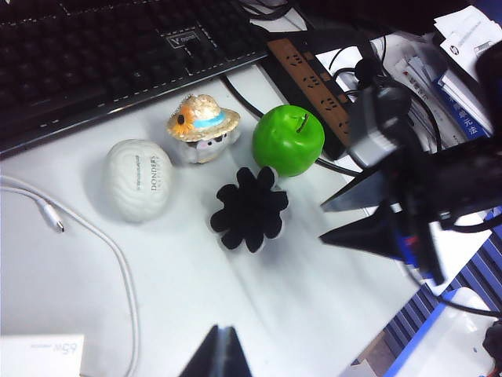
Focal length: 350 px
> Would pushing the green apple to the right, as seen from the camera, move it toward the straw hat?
No.
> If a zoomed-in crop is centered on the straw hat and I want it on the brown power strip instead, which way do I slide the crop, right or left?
Right.
